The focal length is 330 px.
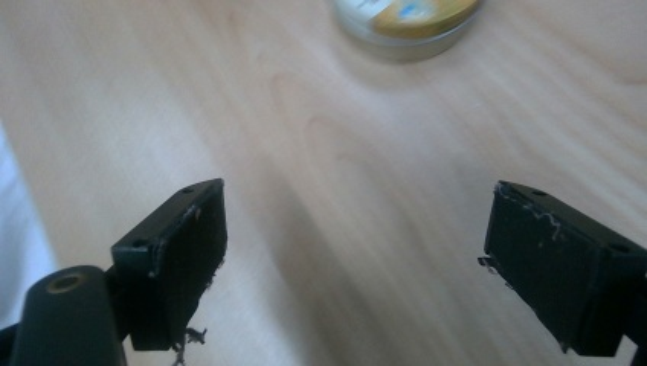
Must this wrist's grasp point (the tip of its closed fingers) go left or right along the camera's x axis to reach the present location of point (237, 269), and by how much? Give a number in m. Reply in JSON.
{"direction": "left", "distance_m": 0.044}

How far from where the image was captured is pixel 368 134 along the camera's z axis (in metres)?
0.149

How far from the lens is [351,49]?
6.39 inches

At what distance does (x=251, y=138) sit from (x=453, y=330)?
11.6cm

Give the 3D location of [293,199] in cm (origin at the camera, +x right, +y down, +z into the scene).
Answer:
(-1.3, 0.7, 14.3)

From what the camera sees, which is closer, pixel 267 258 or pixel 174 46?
pixel 267 258

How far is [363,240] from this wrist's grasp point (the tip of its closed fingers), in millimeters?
30

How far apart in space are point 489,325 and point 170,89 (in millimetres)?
175

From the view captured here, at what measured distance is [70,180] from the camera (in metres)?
0.154

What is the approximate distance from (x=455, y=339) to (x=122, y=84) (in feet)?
0.627

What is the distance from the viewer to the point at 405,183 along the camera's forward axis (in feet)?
0.463

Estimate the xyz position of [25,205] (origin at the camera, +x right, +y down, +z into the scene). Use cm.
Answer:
(-13.9, 1.1, 15.4)

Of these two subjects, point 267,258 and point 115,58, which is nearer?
point 267,258

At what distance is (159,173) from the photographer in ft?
0.498

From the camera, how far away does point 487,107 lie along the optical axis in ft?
0.487

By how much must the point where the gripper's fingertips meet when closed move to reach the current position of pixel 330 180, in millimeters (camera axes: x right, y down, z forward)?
(-6, -7, 32)

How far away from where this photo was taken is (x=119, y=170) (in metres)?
0.154

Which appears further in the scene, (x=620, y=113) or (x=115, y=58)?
(x=115, y=58)

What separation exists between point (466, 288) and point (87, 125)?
18.8 cm

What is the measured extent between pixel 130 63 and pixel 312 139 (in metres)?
0.106

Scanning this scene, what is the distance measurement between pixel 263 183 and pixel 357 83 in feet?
0.213

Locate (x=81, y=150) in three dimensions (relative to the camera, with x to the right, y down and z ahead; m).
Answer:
(-0.116, -0.016, 0.159)

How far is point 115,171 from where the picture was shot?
154 mm

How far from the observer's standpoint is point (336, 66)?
0.160 metres

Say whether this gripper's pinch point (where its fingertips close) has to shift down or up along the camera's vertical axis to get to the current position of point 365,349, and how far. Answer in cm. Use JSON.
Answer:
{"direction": "down", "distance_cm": 5.7}
